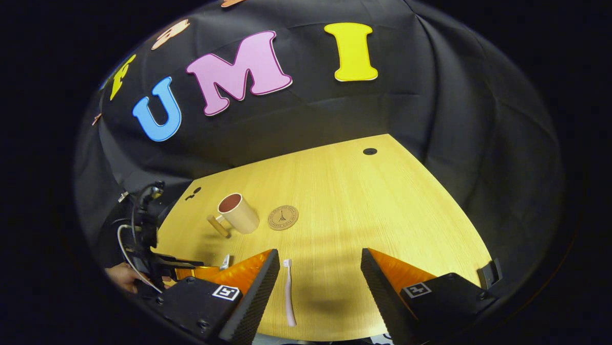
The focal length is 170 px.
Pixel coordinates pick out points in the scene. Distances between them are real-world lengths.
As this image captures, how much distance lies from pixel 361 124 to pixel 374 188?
37.1cm

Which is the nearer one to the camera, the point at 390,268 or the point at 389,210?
the point at 390,268

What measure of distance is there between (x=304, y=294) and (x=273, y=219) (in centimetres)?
23.3

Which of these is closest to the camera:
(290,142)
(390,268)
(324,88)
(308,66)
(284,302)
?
(390,268)

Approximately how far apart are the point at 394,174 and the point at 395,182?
0.040 meters

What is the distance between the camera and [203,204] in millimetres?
561

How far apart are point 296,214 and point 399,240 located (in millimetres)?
253

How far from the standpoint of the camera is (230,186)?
61.7 cm

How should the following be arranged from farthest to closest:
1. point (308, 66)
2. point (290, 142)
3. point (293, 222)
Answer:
point (290, 142) > point (308, 66) > point (293, 222)

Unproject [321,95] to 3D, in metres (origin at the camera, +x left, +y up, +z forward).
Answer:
(-0.054, 0.322, 0.545)

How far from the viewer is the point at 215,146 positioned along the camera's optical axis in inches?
25.52

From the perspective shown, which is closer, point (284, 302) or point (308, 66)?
point (284, 302)

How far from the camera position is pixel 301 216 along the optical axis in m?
0.392

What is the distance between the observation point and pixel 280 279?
253 millimetres

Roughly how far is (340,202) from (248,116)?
48.1 centimetres

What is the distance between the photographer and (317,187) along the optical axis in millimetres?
474

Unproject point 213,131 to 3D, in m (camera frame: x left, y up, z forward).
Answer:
(0.384, 0.195, 0.593)

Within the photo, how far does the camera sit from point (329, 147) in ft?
2.256

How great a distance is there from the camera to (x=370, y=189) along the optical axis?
407mm

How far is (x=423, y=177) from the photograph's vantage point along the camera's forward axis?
38.0 cm

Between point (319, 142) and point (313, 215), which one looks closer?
point (313, 215)

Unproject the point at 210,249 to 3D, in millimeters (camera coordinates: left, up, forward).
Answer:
(271, -236, 356)

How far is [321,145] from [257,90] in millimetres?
375
